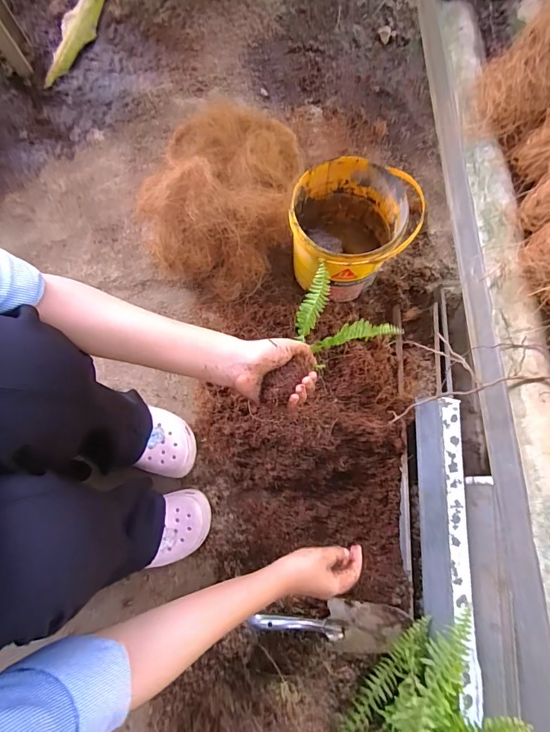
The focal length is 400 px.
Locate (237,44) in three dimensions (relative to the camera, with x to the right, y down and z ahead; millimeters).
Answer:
(-91, -785, 964)

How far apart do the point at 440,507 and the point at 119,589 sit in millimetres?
553

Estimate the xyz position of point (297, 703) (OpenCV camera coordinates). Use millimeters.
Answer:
(33, 502, 588)

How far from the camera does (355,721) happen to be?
0.552 meters

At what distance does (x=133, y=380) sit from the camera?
29.56 inches

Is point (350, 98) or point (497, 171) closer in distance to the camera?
point (497, 171)

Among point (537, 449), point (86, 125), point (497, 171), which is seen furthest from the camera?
point (86, 125)

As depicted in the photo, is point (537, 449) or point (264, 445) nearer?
point (537, 449)

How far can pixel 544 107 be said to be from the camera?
34.7cm

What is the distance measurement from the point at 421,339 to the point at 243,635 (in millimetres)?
586

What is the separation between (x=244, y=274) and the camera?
751 millimetres

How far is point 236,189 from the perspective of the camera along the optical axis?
2.215 ft

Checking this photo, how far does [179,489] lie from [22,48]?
3.513ft

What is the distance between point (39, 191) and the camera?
2.843 ft

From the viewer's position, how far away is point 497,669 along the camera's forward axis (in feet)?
1.887

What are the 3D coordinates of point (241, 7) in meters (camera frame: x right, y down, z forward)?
(-0.082, -0.884, 0.974)

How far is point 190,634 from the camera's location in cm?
43.0

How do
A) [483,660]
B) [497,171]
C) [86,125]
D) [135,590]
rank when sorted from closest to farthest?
1. [497,171]
2. [483,660]
3. [135,590]
4. [86,125]

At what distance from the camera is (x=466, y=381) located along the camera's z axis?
72.7 centimetres

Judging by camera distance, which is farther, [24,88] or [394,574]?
[24,88]

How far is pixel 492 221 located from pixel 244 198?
1.356 ft

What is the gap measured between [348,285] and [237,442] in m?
0.340

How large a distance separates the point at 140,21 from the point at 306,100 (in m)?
0.471
